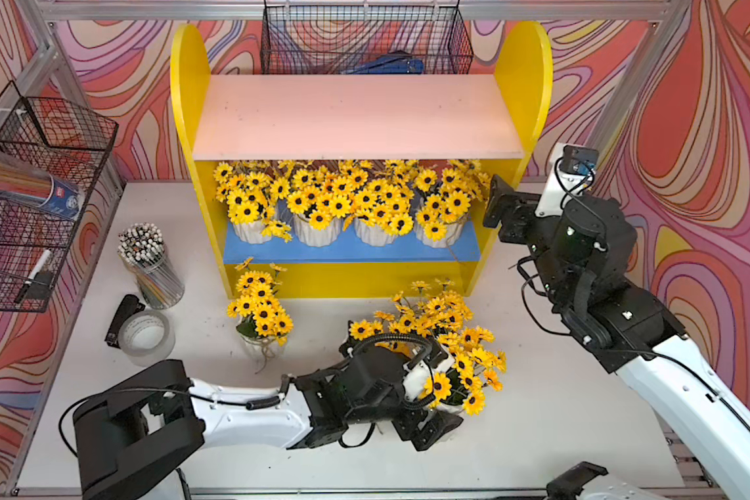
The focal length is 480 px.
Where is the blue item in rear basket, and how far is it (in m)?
(402, 62), 0.896 m
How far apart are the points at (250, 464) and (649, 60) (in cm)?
113.3
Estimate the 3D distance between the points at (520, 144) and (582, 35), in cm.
43.1
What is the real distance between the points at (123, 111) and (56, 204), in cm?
41.1
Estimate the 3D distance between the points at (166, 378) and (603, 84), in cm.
107.0
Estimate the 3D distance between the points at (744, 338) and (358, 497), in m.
0.665
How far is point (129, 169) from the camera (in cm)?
122.9
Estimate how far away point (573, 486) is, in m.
0.654
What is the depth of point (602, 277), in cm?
49.1
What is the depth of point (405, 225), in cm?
80.9
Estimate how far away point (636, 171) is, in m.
1.039
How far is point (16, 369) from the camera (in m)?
0.861
